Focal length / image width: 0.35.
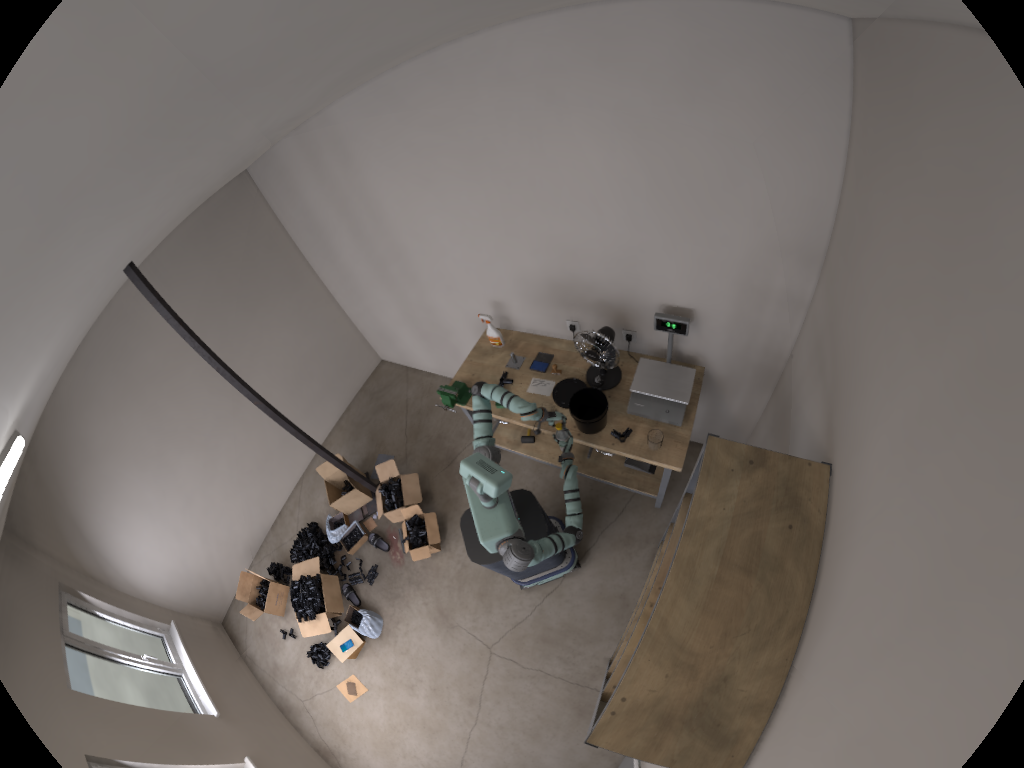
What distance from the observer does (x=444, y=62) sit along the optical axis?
103.7 centimetres

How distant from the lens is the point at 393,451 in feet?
10.67

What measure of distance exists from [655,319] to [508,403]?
0.82m

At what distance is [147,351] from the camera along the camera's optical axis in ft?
5.84

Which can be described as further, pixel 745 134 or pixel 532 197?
pixel 532 197

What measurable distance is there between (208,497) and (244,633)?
5.061ft

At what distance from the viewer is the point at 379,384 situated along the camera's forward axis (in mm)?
3891

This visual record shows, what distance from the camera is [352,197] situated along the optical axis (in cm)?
198.4

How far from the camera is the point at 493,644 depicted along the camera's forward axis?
1996mm

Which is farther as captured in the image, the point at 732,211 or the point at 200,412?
the point at 200,412

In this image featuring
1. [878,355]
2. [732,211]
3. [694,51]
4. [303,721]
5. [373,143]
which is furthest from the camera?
[303,721]

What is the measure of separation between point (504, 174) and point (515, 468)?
6.994 ft

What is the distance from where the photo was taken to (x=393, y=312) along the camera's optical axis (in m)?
3.04

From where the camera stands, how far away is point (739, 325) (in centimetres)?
148.7

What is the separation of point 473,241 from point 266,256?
2.18 meters

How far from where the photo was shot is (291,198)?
7.355 ft

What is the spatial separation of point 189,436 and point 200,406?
29.9 cm

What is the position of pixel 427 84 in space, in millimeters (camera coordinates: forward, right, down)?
(1153, -373, -1324)

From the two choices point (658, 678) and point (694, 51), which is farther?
point (694, 51)

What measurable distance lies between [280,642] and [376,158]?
4.04 m

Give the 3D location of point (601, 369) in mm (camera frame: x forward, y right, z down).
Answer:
(1931, 496, -80)

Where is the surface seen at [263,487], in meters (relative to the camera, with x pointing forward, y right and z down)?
(2.981, -2.592, 1.079)

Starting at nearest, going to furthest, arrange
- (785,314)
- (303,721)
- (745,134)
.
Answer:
1. (745,134)
2. (785,314)
3. (303,721)
